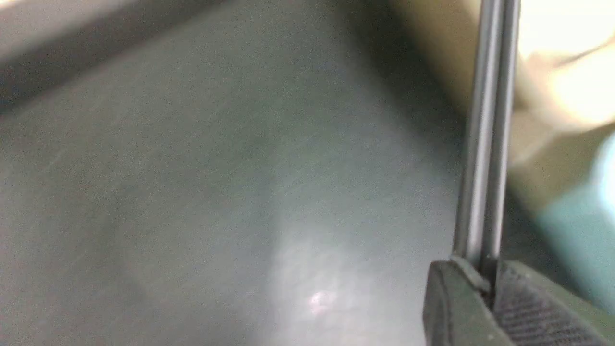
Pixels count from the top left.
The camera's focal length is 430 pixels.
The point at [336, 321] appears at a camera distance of 26.3 cm.
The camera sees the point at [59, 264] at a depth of 23.1 cm.
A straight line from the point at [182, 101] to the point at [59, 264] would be 11.4 cm long.
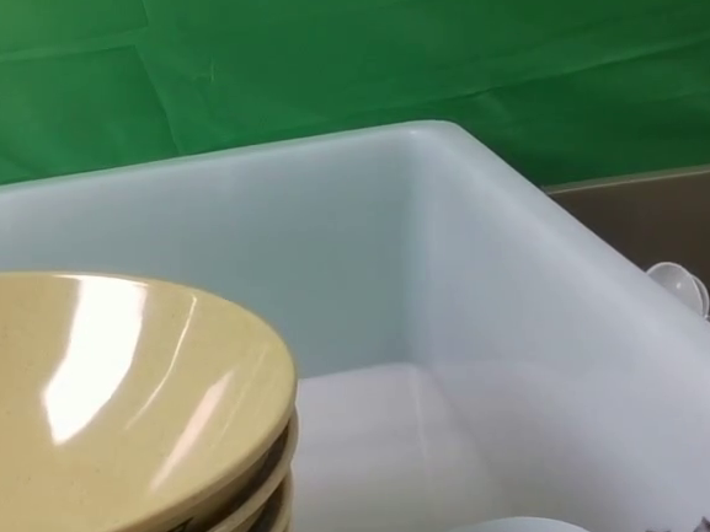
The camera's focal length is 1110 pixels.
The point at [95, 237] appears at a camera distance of 65.2 cm.
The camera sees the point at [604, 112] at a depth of 72.1 cm.
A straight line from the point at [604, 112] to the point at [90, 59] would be 31.9 cm long.
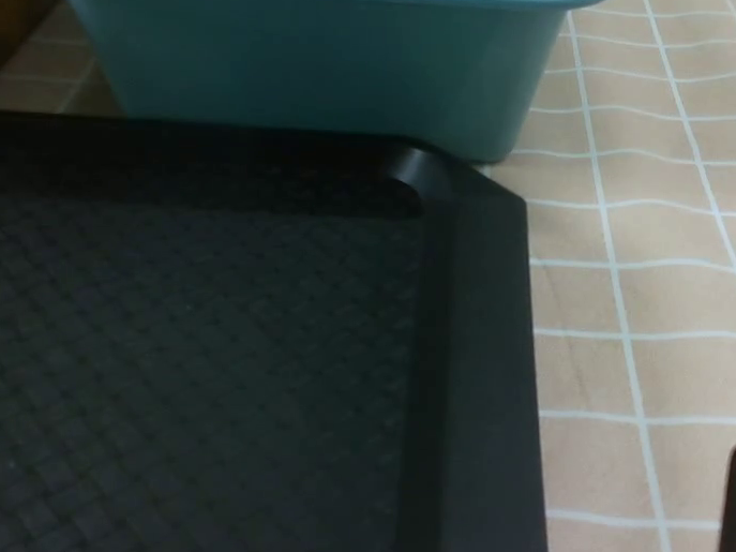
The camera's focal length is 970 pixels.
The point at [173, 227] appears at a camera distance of 38.9 cm.
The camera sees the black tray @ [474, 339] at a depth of 29.9 cm.
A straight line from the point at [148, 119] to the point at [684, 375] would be 25.4 cm long.
